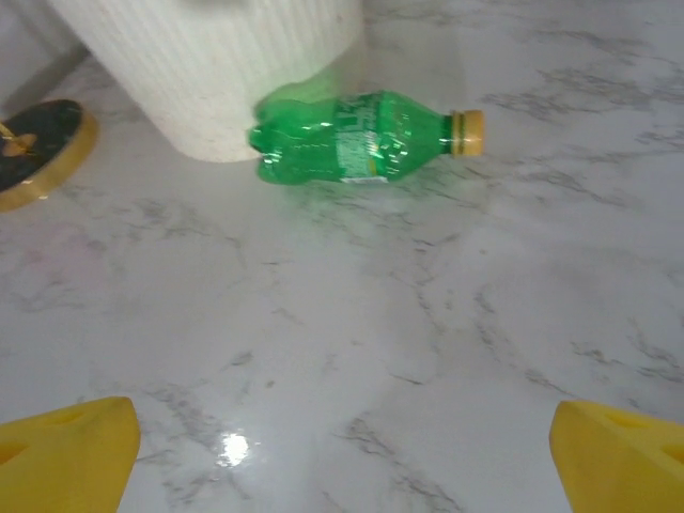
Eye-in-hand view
Question: Does the width of the green bottle exceed 10 cm?
1. Yes
2. No
Answer: 2

Question: Relative to where the gold-rimmed black disc is, is the green bottle closer to the lens or farther from it?
1. farther
2. closer
Answer: 2

Question: In terms of the image's left and right, which way does the green bottle go to reach the gold-rimmed black disc?
1. left
2. right
Answer: 1

